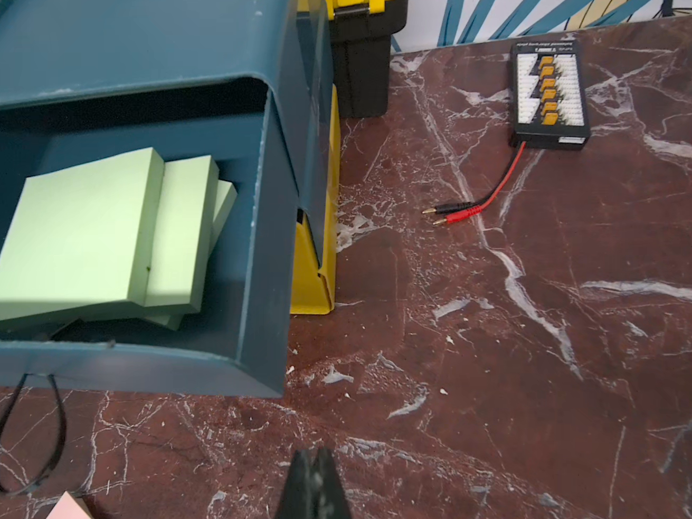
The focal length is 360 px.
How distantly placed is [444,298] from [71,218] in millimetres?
279

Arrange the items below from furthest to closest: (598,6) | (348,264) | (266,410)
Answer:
(598,6) → (348,264) → (266,410)

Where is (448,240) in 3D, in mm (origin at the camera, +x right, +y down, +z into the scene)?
(96, -17, 351)

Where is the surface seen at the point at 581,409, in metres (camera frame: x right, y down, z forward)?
(0.169, 0.102, 0.277)

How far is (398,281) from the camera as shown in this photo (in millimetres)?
336

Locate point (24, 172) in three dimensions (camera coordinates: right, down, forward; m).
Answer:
(-0.206, -0.052, 0.207)

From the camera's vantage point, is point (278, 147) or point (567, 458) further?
point (567, 458)

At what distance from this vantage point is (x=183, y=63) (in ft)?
0.464

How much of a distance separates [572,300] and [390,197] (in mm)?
181

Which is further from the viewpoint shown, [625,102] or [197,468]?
[625,102]

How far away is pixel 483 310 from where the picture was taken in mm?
317

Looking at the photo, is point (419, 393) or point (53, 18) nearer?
point (53, 18)

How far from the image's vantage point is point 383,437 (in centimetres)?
27.6

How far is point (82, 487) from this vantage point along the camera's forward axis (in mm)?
271

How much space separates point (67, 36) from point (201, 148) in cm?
8.0

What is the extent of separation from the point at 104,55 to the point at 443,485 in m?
0.315

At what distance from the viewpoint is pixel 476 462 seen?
0.265m

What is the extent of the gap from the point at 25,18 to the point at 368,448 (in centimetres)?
33.8

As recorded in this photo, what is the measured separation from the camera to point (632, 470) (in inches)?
10.16

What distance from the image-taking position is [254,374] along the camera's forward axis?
0.107 meters

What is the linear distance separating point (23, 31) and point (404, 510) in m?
0.360

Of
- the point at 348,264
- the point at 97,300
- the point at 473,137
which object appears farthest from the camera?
the point at 473,137

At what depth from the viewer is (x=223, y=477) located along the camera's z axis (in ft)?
0.881
